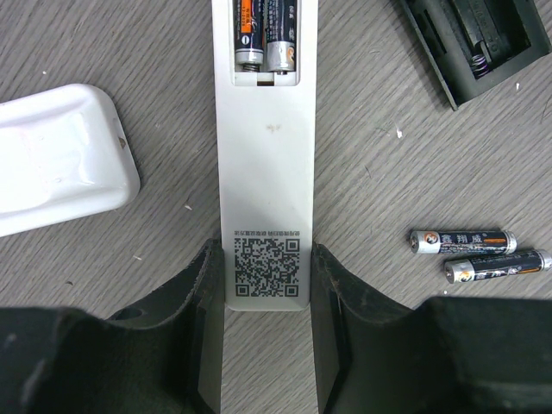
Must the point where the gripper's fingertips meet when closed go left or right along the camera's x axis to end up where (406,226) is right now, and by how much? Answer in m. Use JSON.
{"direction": "right", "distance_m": 0.061}

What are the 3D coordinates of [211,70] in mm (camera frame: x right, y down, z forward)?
(-26, -55, 134)

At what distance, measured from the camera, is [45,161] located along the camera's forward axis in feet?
0.407

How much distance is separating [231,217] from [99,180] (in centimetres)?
5.2

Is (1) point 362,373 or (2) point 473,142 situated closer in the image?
(1) point 362,373

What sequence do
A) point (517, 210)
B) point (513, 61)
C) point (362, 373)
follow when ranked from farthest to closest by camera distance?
point (517, 210), point (513, 61), point (362, 373)

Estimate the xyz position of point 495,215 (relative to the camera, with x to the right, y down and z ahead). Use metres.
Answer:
(0.097, 0.003, 0.148)

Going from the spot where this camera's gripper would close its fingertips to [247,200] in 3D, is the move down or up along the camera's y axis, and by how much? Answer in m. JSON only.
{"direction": "up", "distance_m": 0.021}

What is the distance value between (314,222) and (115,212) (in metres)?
0.088

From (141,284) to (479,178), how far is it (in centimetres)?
15.9

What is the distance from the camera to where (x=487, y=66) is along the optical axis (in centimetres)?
12.5

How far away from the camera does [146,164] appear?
144 mm

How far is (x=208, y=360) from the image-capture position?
93 millimetres

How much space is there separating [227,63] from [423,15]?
0.238 feet

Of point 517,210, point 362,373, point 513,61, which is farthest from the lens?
point 517,210

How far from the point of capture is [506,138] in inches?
5.49

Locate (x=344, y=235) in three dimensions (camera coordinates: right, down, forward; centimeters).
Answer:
(3.0, 1.2, 15.1)

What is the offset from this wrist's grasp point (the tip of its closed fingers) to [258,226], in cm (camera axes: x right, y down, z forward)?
(-0.4, -1.2, -2.3)

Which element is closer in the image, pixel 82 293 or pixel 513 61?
pixel 513 61

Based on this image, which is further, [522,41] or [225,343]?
[225,343]

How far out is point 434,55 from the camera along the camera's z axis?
0.125m

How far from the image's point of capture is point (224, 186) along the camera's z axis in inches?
4.83

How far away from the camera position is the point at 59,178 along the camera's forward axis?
12.6cm

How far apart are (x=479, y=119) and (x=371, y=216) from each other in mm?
59

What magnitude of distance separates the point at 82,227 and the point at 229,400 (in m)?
0.114

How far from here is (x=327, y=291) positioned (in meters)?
0.091

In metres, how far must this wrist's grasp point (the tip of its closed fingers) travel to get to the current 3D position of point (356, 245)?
0.039
